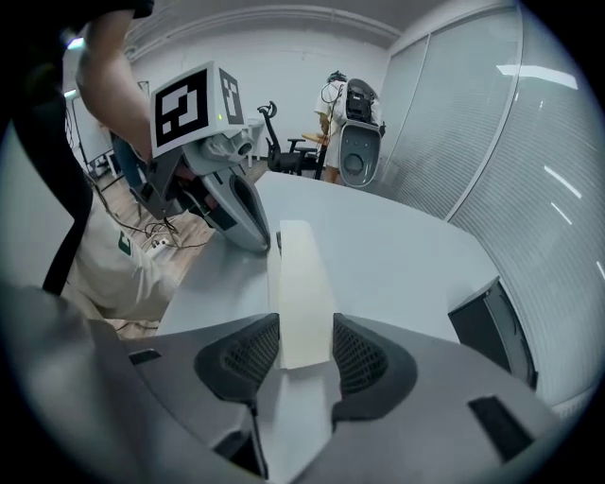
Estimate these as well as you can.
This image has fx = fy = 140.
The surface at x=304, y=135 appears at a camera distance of 139.1 centimetres.
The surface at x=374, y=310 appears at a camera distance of 17.9 centimetres.
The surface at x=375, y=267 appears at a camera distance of 23.4 centimetres.
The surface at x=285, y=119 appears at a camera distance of 216.1 centimetres.
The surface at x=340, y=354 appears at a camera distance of 9.3 centimetres.
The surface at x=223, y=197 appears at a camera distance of 12.1 centimetres.
